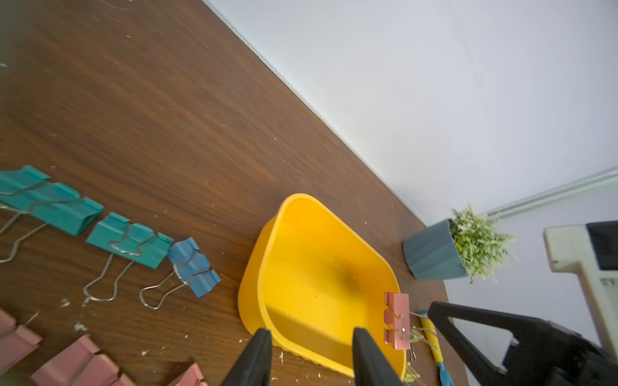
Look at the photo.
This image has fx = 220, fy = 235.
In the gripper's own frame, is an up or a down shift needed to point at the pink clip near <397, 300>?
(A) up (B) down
(B)
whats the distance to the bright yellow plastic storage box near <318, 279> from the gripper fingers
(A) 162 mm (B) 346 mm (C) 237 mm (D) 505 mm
(C)
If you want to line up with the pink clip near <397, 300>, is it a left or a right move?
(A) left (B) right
(B)
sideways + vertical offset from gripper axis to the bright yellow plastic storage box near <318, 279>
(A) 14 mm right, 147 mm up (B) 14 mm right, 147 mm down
(B)
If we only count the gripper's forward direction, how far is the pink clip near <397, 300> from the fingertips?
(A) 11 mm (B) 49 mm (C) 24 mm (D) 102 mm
(D)
